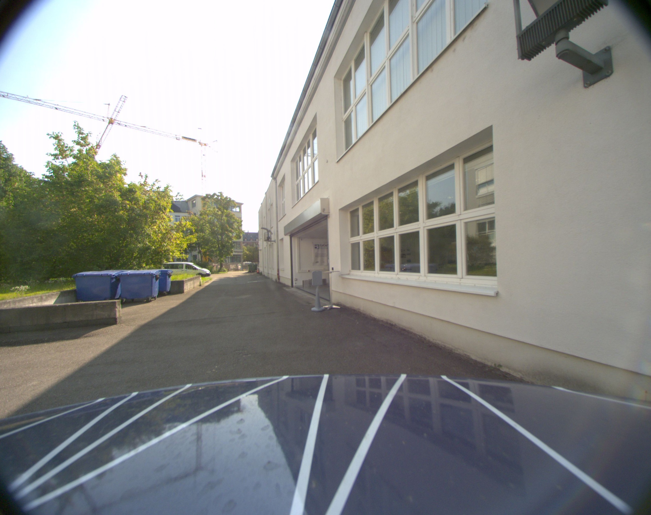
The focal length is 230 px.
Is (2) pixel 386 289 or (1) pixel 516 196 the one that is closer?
(1) pixel 516 196

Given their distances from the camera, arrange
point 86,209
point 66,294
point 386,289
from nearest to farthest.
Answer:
1. point 386,289
2. point 66,294
3. point 86,209

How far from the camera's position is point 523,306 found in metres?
2.56

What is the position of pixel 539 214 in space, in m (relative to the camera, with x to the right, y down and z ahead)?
(2.22, -0.47, 2.38)

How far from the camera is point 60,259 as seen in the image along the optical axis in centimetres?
1121

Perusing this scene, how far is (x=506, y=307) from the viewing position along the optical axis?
2.74 m

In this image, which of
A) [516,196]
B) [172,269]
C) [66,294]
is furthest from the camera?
[172,269]

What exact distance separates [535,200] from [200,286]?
1917 centimetres

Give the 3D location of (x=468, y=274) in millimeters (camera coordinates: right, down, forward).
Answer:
(2207, 227, 3565)

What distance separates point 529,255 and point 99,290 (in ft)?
42.4

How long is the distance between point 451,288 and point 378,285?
76.2 inches

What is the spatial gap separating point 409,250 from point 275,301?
6.08 metres

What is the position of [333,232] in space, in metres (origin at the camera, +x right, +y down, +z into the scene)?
(0.23, -0.90, 7.63)

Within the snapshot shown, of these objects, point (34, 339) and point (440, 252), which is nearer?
point (34, 339)

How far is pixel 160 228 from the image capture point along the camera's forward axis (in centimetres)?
1449

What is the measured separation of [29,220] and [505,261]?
18.9m

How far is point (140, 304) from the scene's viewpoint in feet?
32.6

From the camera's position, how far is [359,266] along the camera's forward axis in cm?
808

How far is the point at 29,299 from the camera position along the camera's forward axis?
764 centimetres

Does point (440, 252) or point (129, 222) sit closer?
point (440, 252)

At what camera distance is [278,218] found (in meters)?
17.9

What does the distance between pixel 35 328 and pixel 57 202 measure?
11398 mm

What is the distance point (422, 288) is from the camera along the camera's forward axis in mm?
4418
